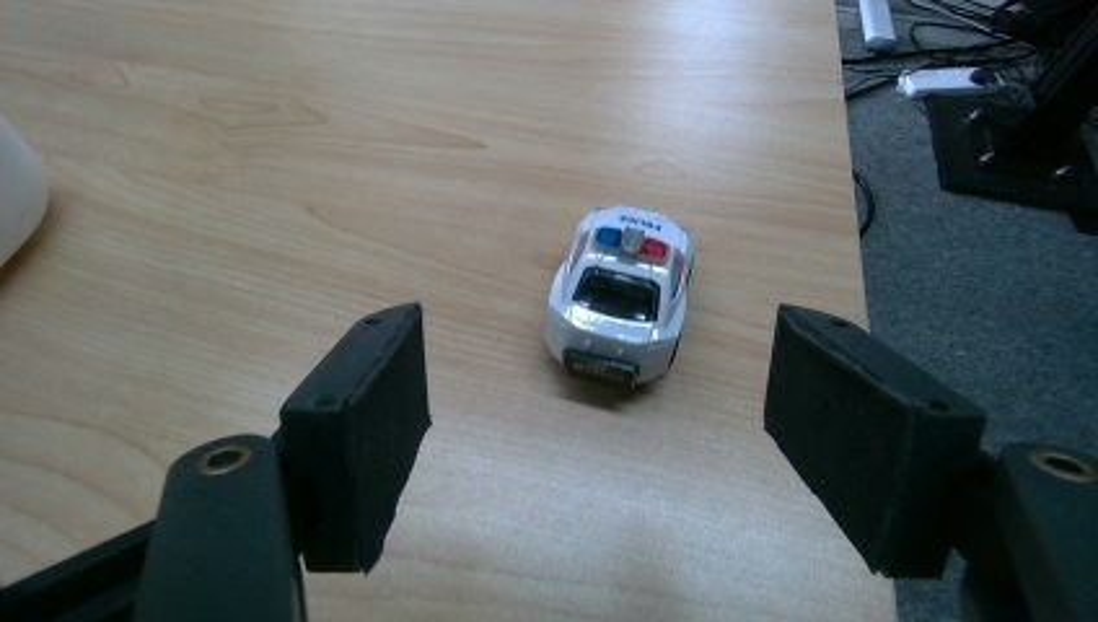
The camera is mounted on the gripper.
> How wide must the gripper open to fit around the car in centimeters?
4.1 centimetres.
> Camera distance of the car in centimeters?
16.1 centimetres.
